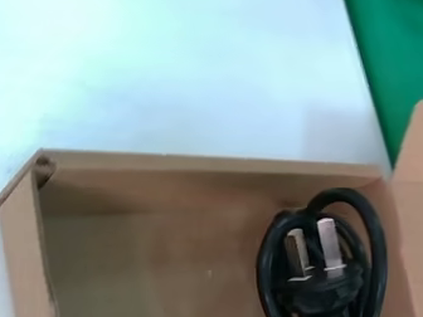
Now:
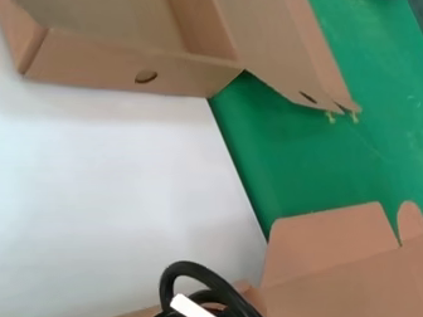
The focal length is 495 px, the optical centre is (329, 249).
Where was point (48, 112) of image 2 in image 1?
out of view
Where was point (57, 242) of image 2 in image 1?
[154, 75]
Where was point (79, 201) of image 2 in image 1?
[185, 36]
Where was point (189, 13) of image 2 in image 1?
out of view
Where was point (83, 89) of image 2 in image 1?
out of view
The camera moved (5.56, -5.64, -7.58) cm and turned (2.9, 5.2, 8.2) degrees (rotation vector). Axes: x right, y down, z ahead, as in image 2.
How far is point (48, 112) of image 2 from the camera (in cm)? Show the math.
Match in image 1: out of view, so can't triangulate
Depth: about 34.8 cm
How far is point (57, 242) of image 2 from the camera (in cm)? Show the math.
Match in image 1: (154, 75)
Lens distortion: small
Corrected for the turn = (154, 75) rotated by (-2.9, -5.2, -8.2) degrees = (83, 127)
Parallax in y = 127 - 242 = -115 px
Pixels from centre = 127 - 249 = -122 px
Depth = (focal length * move down - pixels from centre * move ahead) / parallax = (495 * (-5.64) - (-122) * (-7.58)) / (-115) = (-2791.8 - 924.76) / (-115) = -3716.56 / (-115) = 32.3 cm
